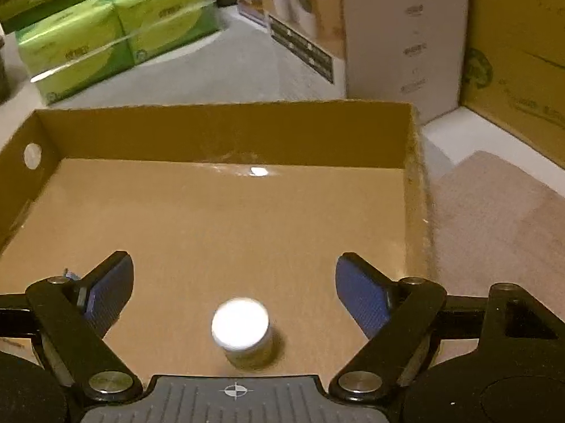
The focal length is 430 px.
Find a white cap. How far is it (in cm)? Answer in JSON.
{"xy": [241, 330], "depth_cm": 21.0}
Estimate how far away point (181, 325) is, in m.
0.255
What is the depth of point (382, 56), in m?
0.293
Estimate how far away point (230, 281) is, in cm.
27.3
